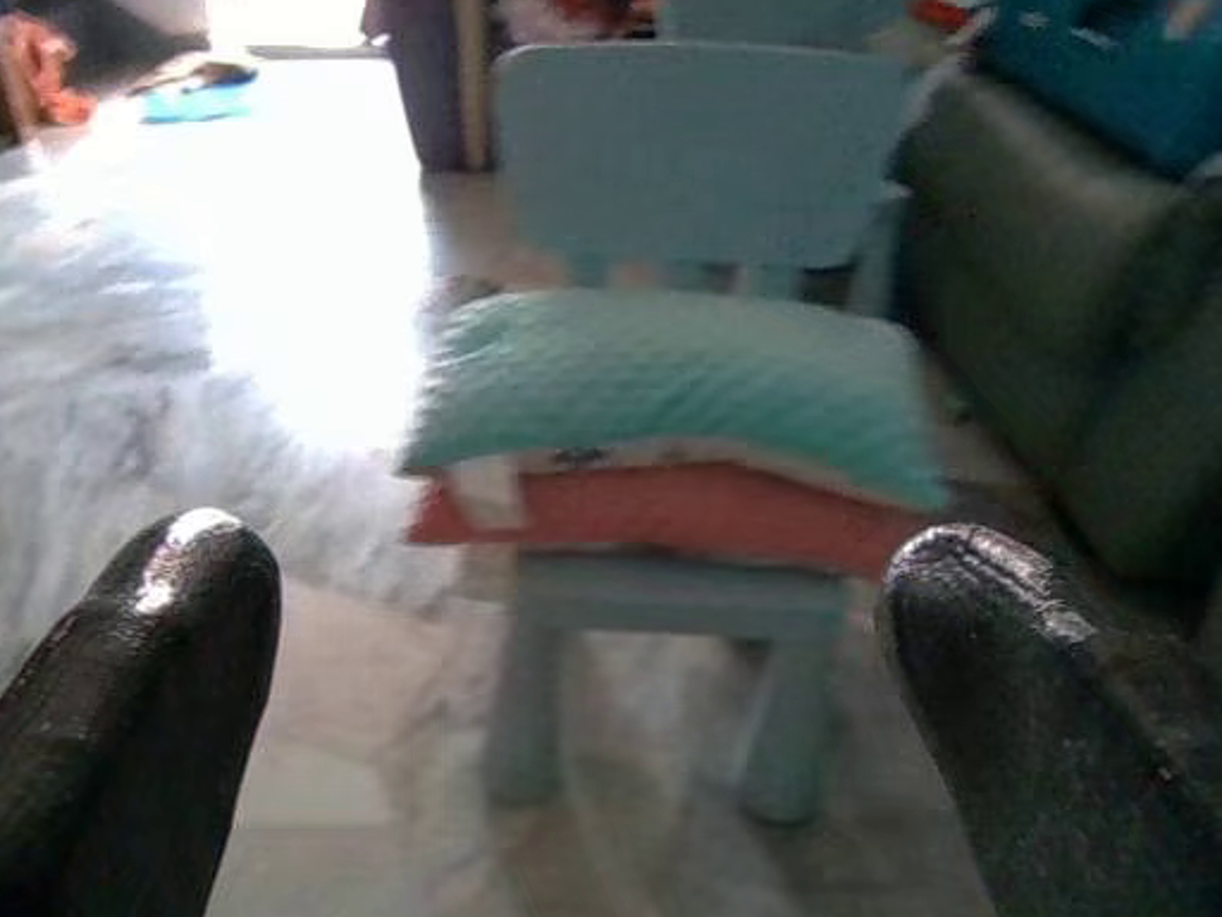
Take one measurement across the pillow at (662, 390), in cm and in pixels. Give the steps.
True span ≈ 41.5 cm
Endpoints: (431, 374), (924, 409)
Span in pixels = √((924 − 431)² + (409 − 374)²) = 494 px
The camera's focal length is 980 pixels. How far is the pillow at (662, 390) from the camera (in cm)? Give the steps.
Depth = focal length × true span ÷ span in pixels = 980 × 41.5 ÷ 494 = 82.3 cm
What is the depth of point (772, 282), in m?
0.954
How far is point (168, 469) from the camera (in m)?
1.447
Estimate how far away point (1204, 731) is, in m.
0.065
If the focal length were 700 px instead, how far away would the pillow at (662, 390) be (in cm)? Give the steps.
Depth = focal length × true span ÷ span in pixels = 700 × 41.5 ÷ 494 = 58.8 cm
